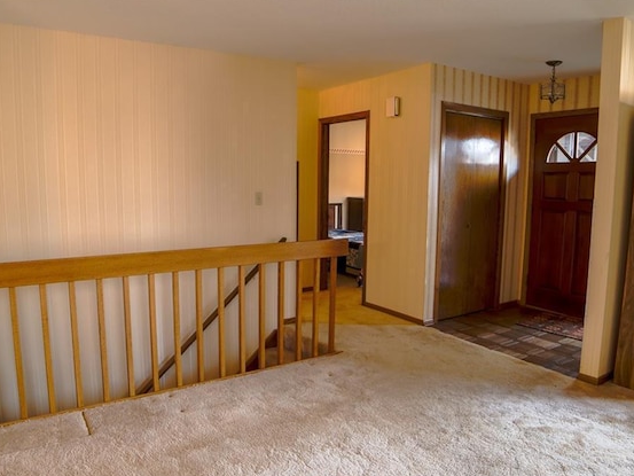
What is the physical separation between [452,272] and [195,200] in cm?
237

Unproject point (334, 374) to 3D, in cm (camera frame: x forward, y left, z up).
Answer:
(315, -11, -88)

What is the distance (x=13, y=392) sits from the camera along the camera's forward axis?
3.17 m

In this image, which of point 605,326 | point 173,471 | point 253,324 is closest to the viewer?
point 173,471

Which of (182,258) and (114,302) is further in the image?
(114,302)

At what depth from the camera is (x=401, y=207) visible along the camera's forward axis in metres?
4.38

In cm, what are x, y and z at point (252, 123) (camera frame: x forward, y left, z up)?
(386, 51, 91)

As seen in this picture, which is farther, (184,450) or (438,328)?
(438,328)

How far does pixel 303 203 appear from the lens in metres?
5.39

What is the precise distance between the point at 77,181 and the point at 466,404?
2789mm

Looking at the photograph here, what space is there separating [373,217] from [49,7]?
10.0 feet

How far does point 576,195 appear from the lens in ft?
15.0

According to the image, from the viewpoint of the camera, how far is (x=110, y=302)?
134 inches

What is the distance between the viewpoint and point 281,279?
320 cm

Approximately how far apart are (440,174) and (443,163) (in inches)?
4.2

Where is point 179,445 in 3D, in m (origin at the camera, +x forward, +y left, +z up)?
(2.31, 0.65, -0.98)

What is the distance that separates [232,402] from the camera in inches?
108

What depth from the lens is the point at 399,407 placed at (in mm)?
2715

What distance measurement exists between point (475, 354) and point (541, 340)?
0.83 metres

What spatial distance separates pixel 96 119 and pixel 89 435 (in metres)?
1.99

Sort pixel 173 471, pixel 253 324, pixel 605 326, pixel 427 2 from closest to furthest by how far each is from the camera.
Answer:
1. pixel 173 471
2. pixel 427 2
3. pixel 605 326
4. pixel 253 324

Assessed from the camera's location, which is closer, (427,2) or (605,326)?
(427,2)

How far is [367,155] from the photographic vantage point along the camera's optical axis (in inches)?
185
